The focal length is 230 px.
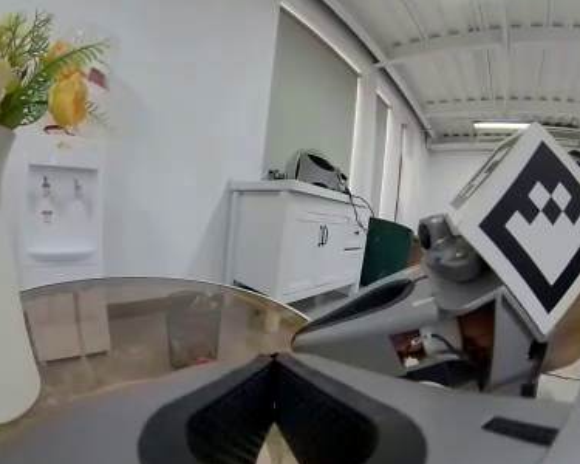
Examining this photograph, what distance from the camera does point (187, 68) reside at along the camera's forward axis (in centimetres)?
111.6

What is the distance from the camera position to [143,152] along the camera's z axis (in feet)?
3.360

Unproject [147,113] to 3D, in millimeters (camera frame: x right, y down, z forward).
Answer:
(-726, -621, 1010)

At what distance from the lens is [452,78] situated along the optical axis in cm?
275.1

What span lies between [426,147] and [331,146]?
347.4cm

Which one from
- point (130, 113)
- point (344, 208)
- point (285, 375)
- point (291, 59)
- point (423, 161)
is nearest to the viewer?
point (285, 375)

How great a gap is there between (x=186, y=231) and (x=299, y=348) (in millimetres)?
1267

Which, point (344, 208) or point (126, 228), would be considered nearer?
point (126, 228)

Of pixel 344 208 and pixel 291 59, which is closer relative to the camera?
pixel 344 208

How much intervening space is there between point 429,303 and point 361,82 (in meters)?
3.278

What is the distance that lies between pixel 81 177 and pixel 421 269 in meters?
0.974

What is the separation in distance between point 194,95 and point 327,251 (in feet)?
4.057

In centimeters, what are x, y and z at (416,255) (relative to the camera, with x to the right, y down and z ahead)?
(164.0, 30.3, 283.6)

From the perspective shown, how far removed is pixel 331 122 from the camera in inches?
91.32

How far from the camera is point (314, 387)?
75 millimetres

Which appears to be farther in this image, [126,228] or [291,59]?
[291,59]

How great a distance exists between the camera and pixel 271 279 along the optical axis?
1.203m

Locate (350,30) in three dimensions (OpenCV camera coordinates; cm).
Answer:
(76.7, -244.1, 229.9)

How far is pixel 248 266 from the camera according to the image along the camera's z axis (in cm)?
133.0

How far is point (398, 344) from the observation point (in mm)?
105

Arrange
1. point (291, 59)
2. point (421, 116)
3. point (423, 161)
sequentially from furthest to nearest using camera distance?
point (423, 161), point (421, 116), point (291, 59)

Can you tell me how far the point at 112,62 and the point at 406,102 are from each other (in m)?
4.245

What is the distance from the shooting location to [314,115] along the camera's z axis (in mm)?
2111
